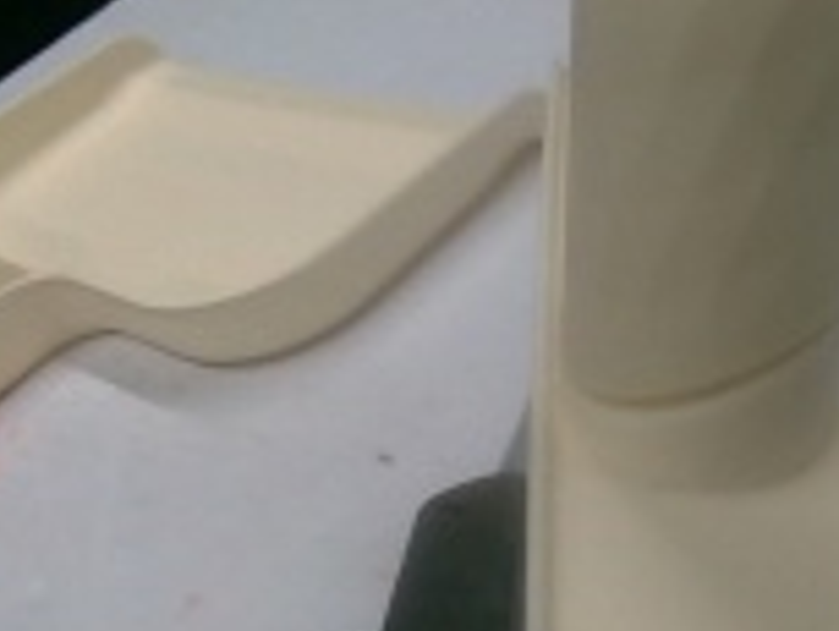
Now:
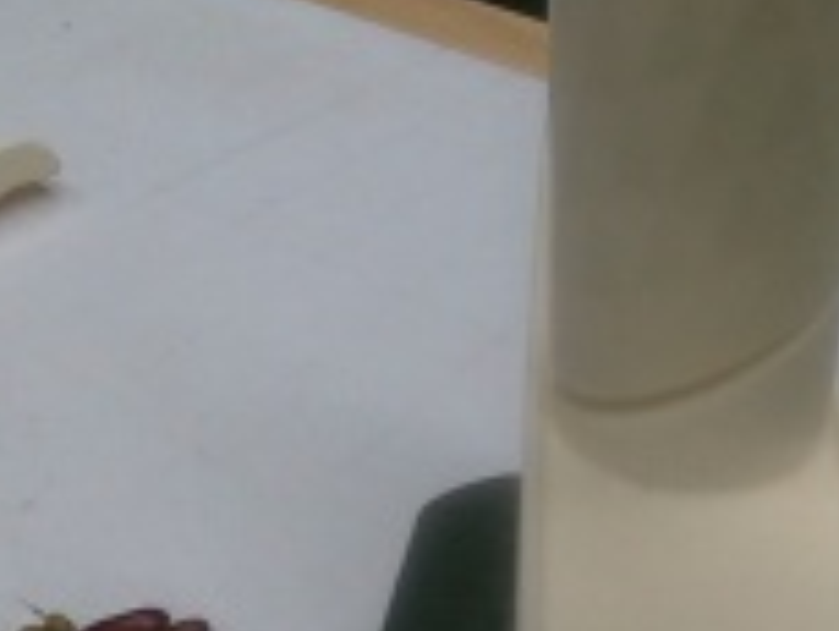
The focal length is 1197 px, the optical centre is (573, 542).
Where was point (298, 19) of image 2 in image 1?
out of view
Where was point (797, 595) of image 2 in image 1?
moved
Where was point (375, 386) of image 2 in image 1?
out of view
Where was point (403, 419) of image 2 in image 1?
out of view
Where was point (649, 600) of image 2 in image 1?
moved
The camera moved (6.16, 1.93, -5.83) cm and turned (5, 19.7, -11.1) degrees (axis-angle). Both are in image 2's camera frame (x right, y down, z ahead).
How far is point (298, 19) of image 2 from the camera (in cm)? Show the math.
Match in image 1: out of view, so can't triangulate
Estimated depth ≈ 45.1 cm
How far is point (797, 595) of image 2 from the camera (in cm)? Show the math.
Match in image 1: it moved, so can't triangulate
Estimated depth ≈ 8.8 cm
